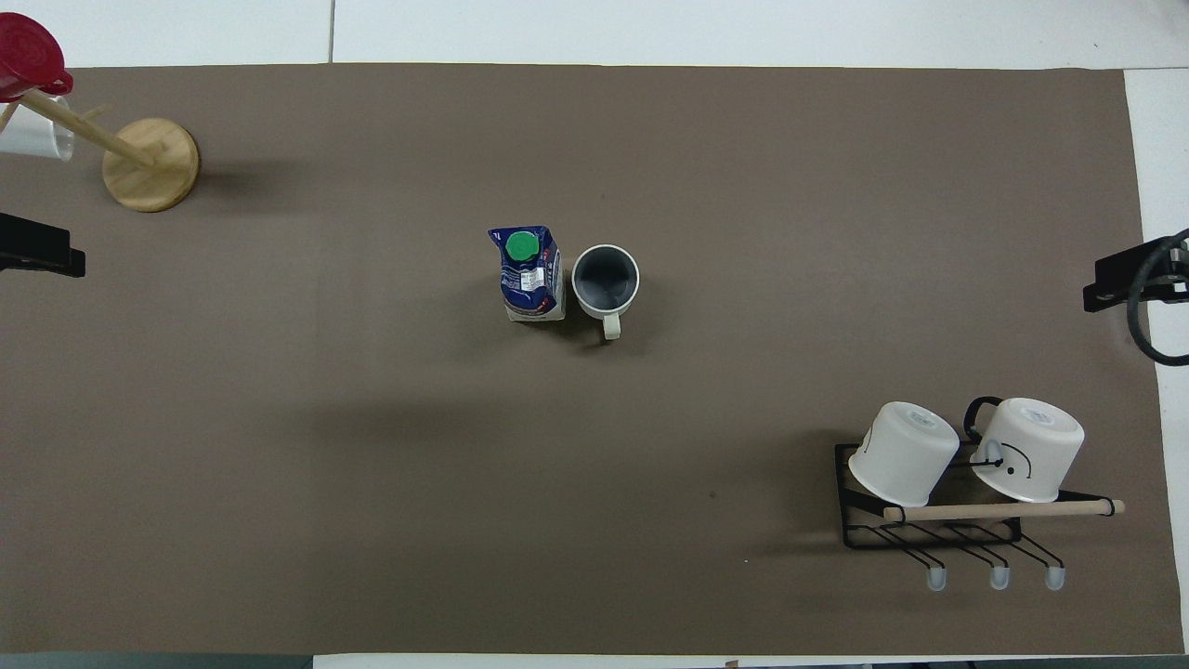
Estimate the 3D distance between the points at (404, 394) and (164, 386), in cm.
31.9
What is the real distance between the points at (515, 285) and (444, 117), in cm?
35.1
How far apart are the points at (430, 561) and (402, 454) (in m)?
0.142
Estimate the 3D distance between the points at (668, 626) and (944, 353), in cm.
51.1
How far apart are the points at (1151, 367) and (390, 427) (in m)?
1.019
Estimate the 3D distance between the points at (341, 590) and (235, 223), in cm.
51.4
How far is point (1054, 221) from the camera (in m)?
0.874
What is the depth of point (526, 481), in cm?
83.9
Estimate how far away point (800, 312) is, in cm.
85.7
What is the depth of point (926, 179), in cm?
87.9
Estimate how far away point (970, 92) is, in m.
0.890
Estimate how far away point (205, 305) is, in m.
0.857
